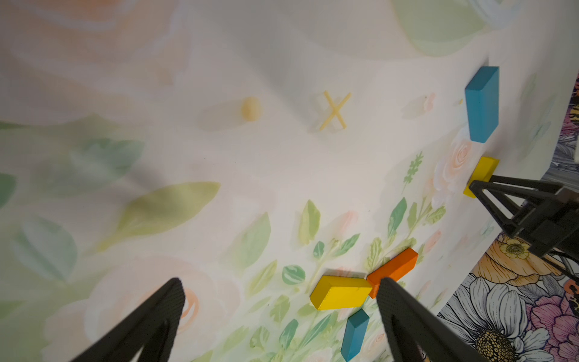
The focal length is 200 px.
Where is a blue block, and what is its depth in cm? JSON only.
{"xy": [481, 91], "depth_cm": 20.5}
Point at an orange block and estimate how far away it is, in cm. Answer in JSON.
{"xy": [397, 268], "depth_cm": 27.4}
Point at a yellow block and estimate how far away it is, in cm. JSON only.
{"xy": [338, 292], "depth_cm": 21.7}
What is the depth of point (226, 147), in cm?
11.4
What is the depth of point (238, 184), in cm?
12.7
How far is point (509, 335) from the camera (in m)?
0.56
